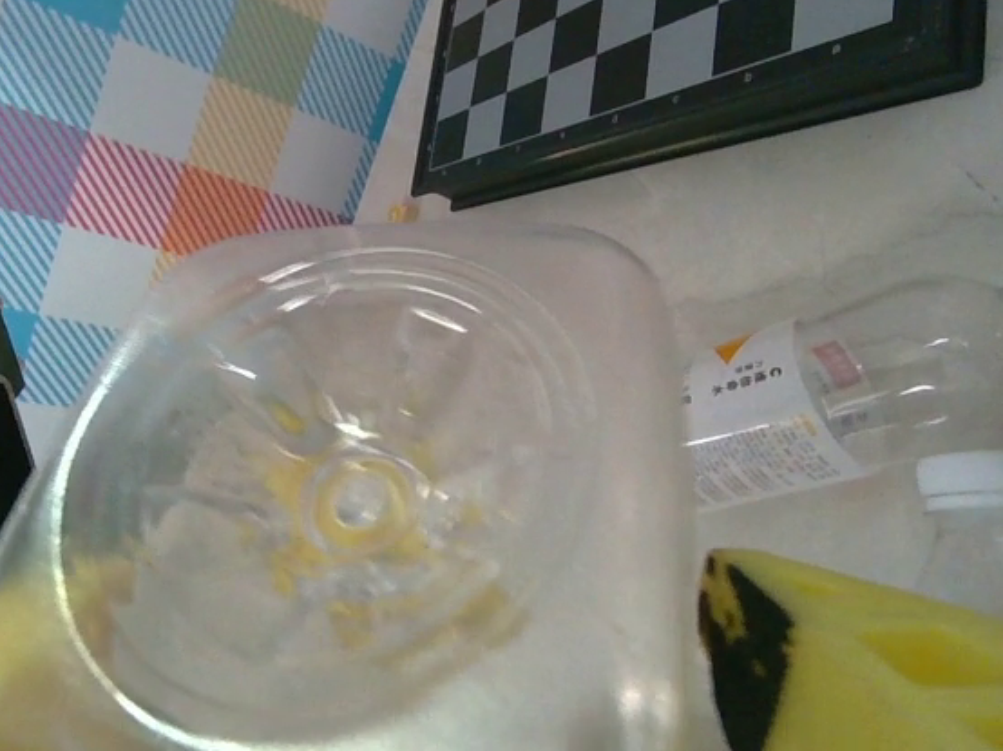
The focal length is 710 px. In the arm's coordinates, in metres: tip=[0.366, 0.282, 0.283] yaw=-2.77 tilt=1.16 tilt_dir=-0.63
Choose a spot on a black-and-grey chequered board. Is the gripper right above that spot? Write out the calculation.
Black-and-grey chequered board: at (696, 28)
Where the gripper would land: right of the picture
Offset right in the picture ≈ -0.046 m
Offset up in the picture ≈ 0.280 m
Picture right, in the arm's axes = (cos(yaw), sin(yaw)) = (cos(-2.77), sin(-2.77)) = (-0.932, -0.363)
Picture up, in the arm's axes = (-sin(yaw), cos(yaw)) = (0.363, -0.932)
Move = offset right * picture right + offset up * picture up = -0.046 * (-0.932, -0.363) + 0.280 * (0.363, -0.932) = (0.145, -0.244) m
New position = tip + move = (0.366, 0.282) + (0.145, -0.244) = (0.511, 0.038) m
Length of the move = sqrt(0.145^2 + (-0.244)^2) = 0.284 m
Lined up (within 0.02 m)? 0.284 >= 0.02, so no
